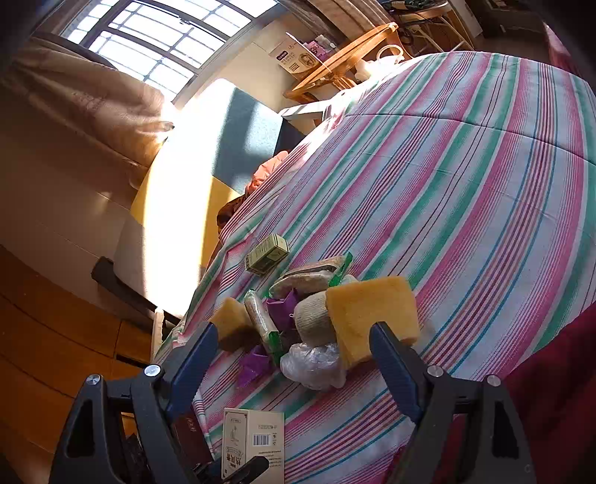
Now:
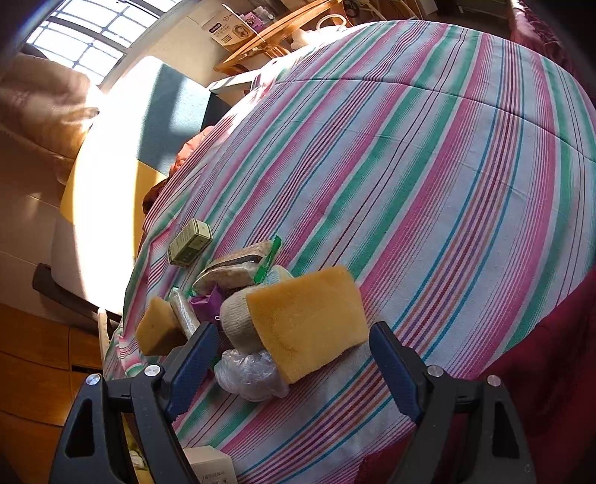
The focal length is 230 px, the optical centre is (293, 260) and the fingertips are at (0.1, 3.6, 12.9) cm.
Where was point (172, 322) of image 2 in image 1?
[243, 319]
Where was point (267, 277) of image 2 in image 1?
[340, 283]
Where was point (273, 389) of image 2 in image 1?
[332, 378]
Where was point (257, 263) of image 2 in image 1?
[332, 272]
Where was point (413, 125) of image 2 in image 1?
[464, 159]
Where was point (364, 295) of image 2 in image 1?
[418, 303]
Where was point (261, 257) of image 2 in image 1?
[336, 267]
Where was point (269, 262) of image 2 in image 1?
[342, 272]
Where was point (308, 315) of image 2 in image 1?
[374, 309]
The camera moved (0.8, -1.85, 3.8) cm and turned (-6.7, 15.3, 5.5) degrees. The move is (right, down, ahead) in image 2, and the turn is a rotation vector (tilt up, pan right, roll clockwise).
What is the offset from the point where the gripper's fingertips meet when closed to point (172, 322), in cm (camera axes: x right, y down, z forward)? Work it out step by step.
Match in image 1: (243, 319)
Lens distortion: too large to triangulate
Depth by eye ≈ 24.3 cm
Right of the camera ≈ -14.6 cm
Down from the camera ≈ 7.5 cm
From the fingertips = (right, down, depth) − fingertips = (-14.6, 7.5, 24.3) − (0.1, 3.6, 12.9) = (-14.7, 3.9, 11.4) cm
Would closing now pinch that exact spot? no
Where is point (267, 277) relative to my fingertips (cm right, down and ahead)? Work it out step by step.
Match in image 1: (340, 283)
Lens distortion: small
Without the rotation = (340, 283) rotated by (6.7, -15.3, -5.5) degrees = (279, 254)
Shift in y = 254 − 277 = -23 px
Pixels from centre = 254 − 260 = -6 px
Depth = (focal length × move down − pixels from centre × move ahead) ÷ shift = (230 × (-1.85) − (-6) × 3.8) ÷ (-23) = (-425.5 − (-22.8)) ÷ (-23) = -402.7 ÷ (-23) = 17.5 cm
Right of the camera = (x − centre x) × depth ÷ focal length = (267 − 293) × 17.5 ÷ 230 = -2.0 cm
Down from the camera = (y − centre y) × depth ÷ focal length = (277 − 260) × 17.5 ÷ 230 = 1.3 cm
From the fingertips = (right, down, depth) − fingertips = (-2.0, 1.3, 17.5) − (0.1, 3.6, 12.9) = (-2.1, -2.3, 4.6) cm
Would closing now pinch that exact spot? no
